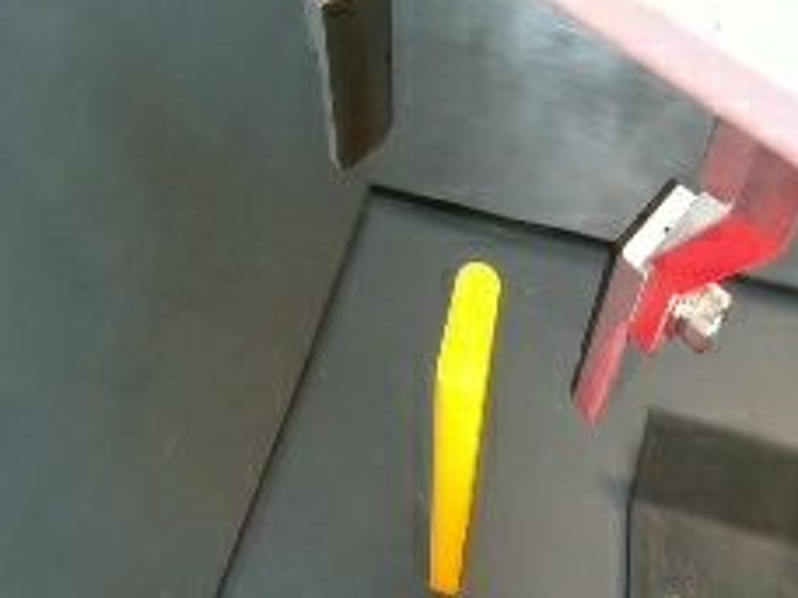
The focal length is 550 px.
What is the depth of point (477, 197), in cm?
40.5
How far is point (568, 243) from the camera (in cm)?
40.4
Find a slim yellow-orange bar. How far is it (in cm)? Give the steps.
Position in the image: (463, 361)
Endpoints: (436, 425), (481, 430)
Size in the image = √((481 - 436)² + (430 - 425)²) = 45 px
True size ≈ 1.5 cm
Distance = focal length × true size / size in the image = 550 × 1.5 / 45 = 18.3 cm
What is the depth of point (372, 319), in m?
0.371
